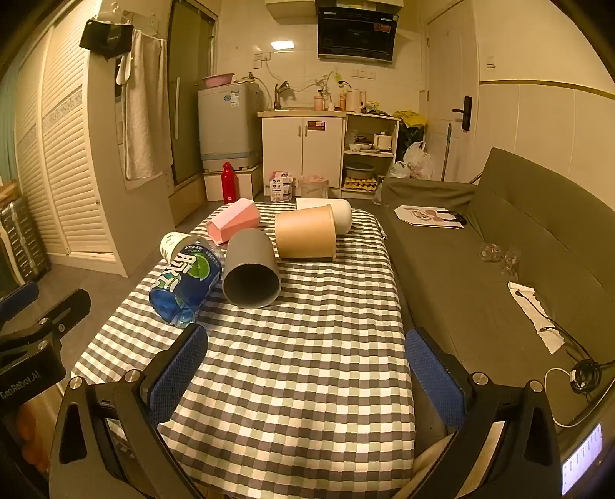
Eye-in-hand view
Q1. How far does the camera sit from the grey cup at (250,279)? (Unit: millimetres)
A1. Maybe 325 millimetres.

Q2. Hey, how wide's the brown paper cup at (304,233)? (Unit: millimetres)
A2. About 86 millimetres, judging by the image.

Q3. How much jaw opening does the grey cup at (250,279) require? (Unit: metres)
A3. Just about 0.062 metres.

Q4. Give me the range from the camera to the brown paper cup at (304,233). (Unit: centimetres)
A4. Roughly 34.2 centimetres from the viewpoint.

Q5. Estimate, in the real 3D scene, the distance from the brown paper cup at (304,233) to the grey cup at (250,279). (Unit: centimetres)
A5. Somewhere around 10.1 centimetres.

